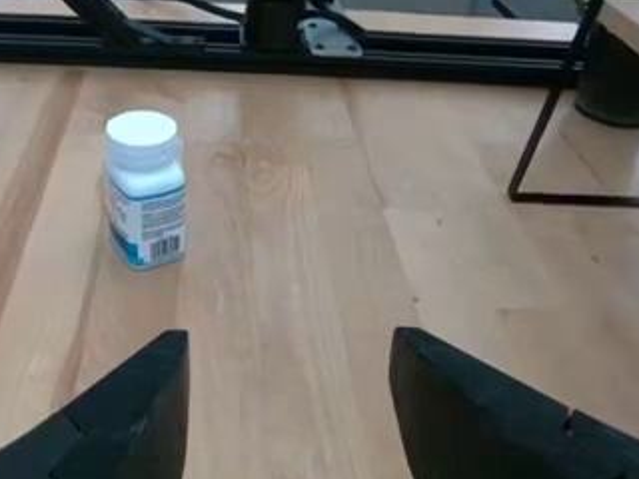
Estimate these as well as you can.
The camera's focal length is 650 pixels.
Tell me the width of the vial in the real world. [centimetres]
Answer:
4.3 cm
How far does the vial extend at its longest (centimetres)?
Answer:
9.3 cm
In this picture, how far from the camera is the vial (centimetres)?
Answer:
35.7 cm
